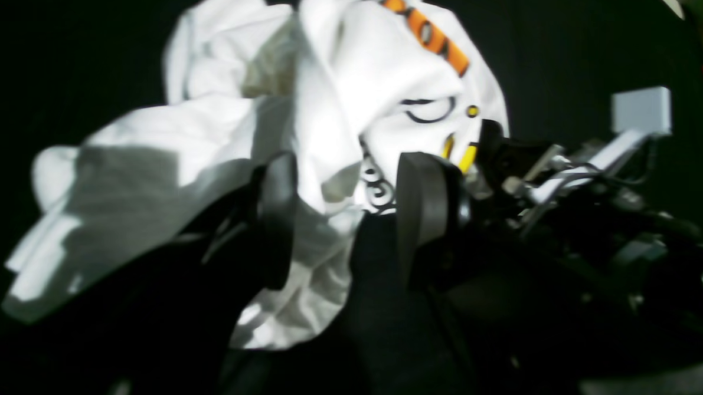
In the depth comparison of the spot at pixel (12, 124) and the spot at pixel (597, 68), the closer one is the spot at pixel (12, 124).
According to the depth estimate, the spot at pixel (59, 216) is 16 cm from the camera.
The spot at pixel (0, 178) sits 17 cm from the camera.
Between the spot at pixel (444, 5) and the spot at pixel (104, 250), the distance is 36 cm.
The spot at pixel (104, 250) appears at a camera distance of 16 cm.
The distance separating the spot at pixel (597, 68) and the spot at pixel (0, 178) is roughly 59 cm.
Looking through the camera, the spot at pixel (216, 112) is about 19 cm away.
